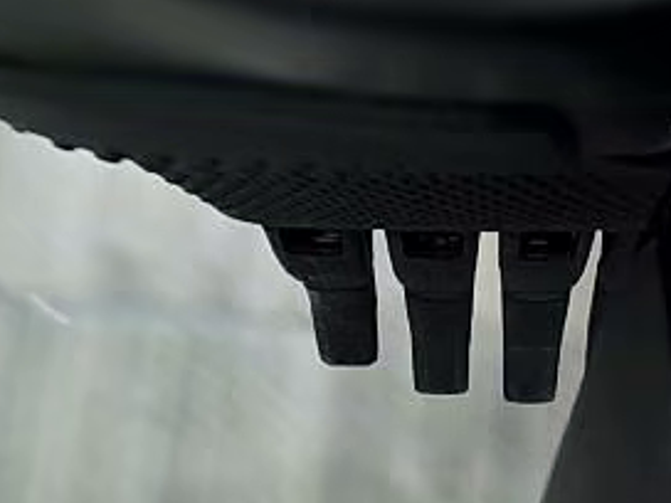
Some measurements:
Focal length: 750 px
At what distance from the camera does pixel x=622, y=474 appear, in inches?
2.3 in
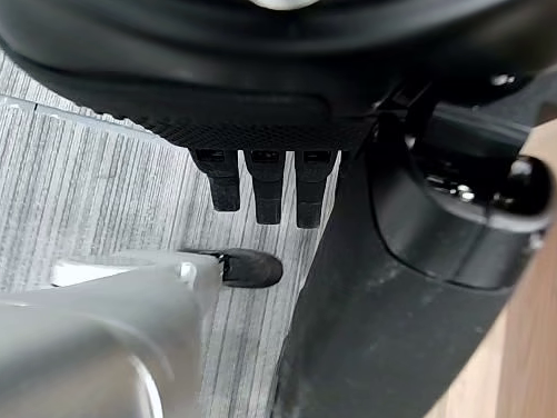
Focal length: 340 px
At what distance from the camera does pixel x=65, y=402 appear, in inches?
3.4 in
